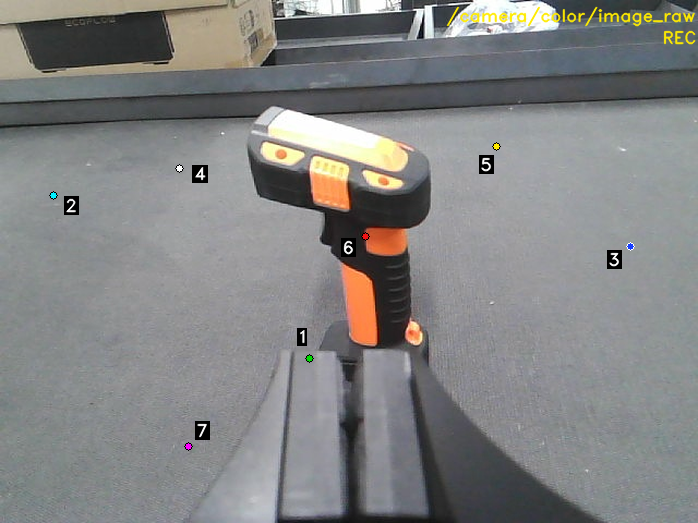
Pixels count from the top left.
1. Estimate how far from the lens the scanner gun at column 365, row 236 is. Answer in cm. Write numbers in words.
thirty-one centimetres
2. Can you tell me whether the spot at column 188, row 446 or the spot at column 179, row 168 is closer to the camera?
the spot at column 188, row 446
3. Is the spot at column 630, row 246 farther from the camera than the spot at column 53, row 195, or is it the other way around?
the spot at column 53, row 195
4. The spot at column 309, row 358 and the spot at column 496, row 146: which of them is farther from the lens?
the spot at column 496, row 146
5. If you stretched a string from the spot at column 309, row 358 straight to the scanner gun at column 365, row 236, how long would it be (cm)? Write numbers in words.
twenty-one centimetres
